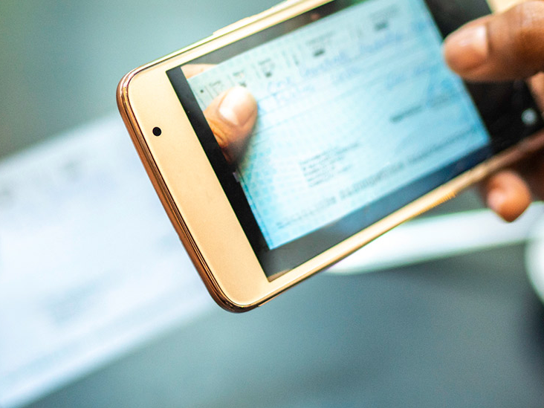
What's the distance from my viewpoint to the phone screen? Report lengths in mm. No need to be exact. Answer: ~179 mm
Would a ruler show the phone screen as wider than 30 mm? Write 1 for yes and 0 for no. Answer: 1
